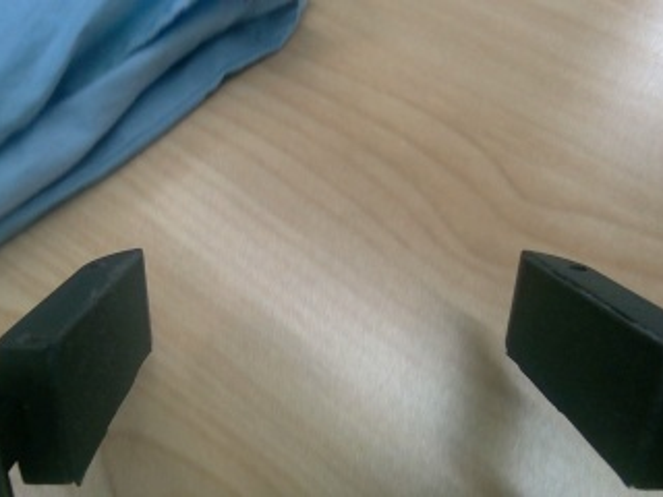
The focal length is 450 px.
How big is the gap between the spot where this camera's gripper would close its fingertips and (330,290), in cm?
0.9

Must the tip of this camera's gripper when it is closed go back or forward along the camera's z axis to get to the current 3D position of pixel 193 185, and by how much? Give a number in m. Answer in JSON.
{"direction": "forward", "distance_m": 0.022}

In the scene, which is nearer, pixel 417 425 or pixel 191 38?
pixel 417 425

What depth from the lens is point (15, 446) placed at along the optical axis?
0.188 feet

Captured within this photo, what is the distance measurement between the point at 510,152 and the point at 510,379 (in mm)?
71

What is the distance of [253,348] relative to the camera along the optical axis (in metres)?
0.112

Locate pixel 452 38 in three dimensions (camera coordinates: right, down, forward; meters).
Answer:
(0.044, -0.078, 0.170)

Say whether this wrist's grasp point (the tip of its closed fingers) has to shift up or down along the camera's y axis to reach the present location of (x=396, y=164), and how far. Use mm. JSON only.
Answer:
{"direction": "up", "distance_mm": 32}

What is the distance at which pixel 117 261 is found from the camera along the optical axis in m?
0.082

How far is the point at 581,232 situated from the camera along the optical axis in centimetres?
13.2

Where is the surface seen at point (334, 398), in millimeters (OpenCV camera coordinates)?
(1, 36, 108)

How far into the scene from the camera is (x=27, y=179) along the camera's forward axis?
0.114 m

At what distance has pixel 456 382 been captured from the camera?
11.1cm

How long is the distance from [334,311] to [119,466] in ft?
0.205

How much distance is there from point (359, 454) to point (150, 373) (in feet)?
0.176

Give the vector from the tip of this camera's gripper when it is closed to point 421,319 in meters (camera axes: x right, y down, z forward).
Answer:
(0.025, 0.012, 0.005)

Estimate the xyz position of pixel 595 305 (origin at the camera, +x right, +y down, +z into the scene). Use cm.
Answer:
(4.1, 0.9, 7.4)

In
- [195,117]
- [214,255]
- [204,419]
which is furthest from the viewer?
[195,117]

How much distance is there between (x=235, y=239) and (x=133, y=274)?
4.6 centimetres

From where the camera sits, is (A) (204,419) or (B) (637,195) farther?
(B) (637,195)

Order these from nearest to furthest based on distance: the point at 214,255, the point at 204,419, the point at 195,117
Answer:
the point at 204,419
the point at 214,255
the point at 195,117

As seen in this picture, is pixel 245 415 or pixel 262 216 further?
pixel 262 216

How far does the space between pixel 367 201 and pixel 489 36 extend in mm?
88

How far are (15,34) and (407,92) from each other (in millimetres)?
121

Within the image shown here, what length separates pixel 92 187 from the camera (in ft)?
0.439

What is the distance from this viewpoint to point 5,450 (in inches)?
2.21

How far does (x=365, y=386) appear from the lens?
109 millimetres
